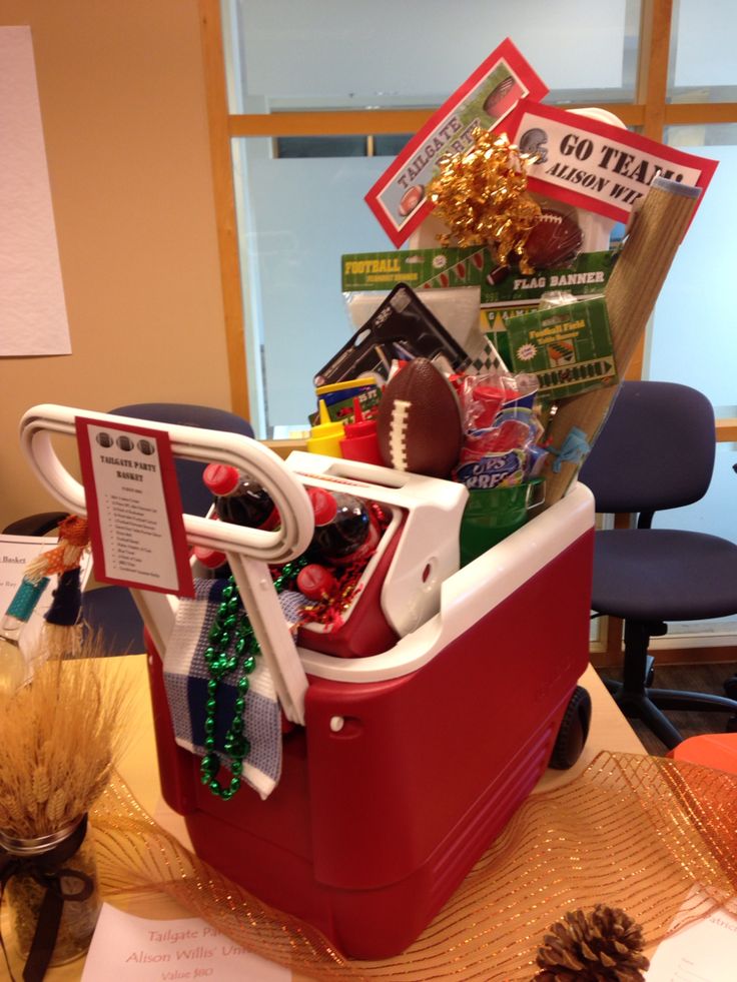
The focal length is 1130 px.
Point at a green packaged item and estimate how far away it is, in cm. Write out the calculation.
Position in the image: (564, 347)
Edge pixels: (508, 339), (612, 353)
Size in the image = sqrt((612 - 508)^2 + (353 - 339)^2) = 105 px
True size ≈ 13.0 cm
Distance = focal length * true size / size in the image = 1130 * 13.0 / 105 = 139.9 cm
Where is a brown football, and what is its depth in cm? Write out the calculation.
Position in the image: (420, 421)
Edge pixels: (415, 358), (424, 473)
Size in the image = sqrt((424 - 415)^2 + (473 - 358)^2) = 115 px
True size ≈ 13.1 cm
Distance = focal length * true size / size in the image = 1130 * 13.1 / 115 = 128.7 cm
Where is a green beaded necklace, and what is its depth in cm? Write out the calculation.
Position in the image: (223, 663)
Edge pixels: (213, 793), (281, 567)
Size in the image = sqrt((281 - 213)^2 + (793 - 567)^2) = 236 px
True size ≈ 24.5 cm
Distance = focal length * true size / size in the image = 1130 * 24.5 / 236 = 117.3 cm
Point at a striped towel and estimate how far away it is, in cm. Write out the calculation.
Position in the image: (195, 690)
Edge pixels: (181, 598), (265, 796)
Size in the image = sqrt((265 - 181)^2 + (796 - 598)^2) = 215 px
True size ≈ 22.6 cm
Distance = focal length * true size / size in the image = 1130 * 22.6 / 215 = 118.8 cm
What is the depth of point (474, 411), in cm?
132.8
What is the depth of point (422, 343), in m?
1.462
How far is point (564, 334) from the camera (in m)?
1.400
